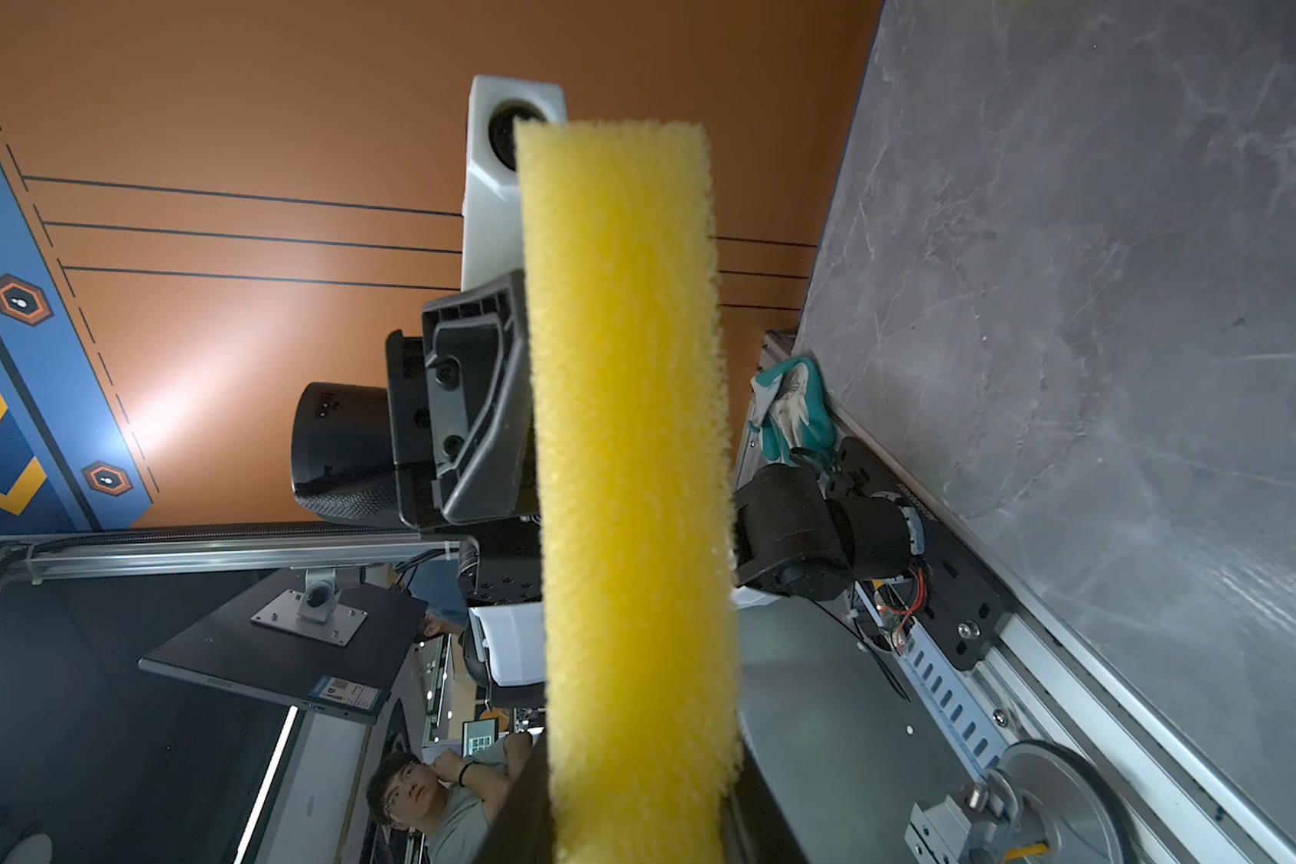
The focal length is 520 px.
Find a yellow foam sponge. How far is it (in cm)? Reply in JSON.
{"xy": [618, 183], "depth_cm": 6.9}
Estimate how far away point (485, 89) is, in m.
0.18
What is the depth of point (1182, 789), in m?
0.25
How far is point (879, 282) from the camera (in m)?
0.45
